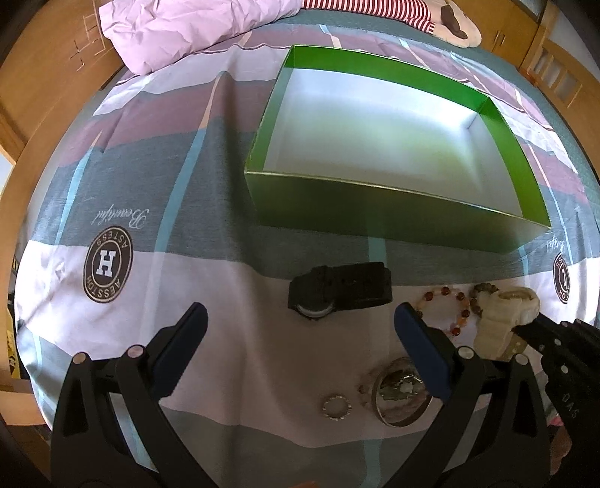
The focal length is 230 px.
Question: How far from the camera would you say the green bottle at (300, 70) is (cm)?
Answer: Not visible

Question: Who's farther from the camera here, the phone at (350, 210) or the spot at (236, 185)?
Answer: No phone visible

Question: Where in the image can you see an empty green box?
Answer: (386, 222)

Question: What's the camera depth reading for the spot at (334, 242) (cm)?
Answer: ~18.6 centimetres

